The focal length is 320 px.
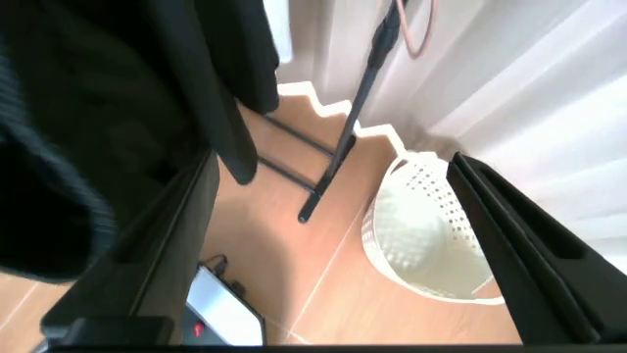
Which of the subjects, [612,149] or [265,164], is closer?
[612,149]

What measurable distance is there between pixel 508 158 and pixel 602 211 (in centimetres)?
32.2

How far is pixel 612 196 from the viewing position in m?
0.906

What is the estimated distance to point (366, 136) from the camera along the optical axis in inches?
54.37

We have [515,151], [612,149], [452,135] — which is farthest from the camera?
[452,135]

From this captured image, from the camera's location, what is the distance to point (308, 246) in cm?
121.7

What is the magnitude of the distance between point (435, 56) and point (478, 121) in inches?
10.59

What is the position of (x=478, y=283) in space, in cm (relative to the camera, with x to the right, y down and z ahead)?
(48.9, 31.2, 94.5)

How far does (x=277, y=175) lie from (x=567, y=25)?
960 mm

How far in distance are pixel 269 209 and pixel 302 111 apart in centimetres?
44.3

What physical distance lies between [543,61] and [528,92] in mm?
121

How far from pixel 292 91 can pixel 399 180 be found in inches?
23.47

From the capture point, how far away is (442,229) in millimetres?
1242

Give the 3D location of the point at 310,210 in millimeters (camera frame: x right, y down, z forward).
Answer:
(-8, 124, 1237)

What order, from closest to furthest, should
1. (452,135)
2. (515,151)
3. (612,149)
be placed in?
(612,149) → (515,151) → (452,135)

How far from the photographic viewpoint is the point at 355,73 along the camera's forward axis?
109.9 cm

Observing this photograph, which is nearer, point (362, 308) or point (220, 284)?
point (220, 284)

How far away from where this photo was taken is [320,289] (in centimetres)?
117.9

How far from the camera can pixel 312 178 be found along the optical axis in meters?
1.290

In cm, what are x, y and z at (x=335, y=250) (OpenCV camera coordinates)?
(8.8, 27.6, 122.6)

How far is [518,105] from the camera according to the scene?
2.719 feet

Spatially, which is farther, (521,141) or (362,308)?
(362,308)

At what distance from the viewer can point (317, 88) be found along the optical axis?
4.224ft
